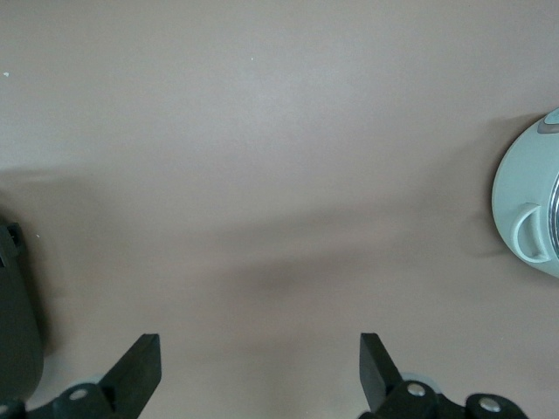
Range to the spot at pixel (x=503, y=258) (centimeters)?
About 53 cm.

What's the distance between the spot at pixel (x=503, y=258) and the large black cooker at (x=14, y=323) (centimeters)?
About 77 cm.

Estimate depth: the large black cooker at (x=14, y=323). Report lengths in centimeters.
About 51 cm.

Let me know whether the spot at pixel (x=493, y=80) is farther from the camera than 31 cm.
Yes.

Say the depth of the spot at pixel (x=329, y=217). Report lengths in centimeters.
About 52 cm.

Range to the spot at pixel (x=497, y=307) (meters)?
About 0.55 m.

